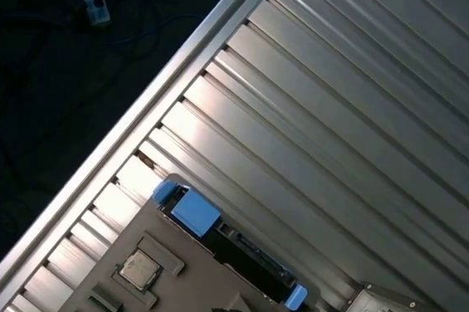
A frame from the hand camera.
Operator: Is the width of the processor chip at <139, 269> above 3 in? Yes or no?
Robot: No.
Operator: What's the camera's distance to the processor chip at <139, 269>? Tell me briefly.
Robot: Along the camera's viewing axis, the processor chip at <139, 269> is 34.9 cm out.
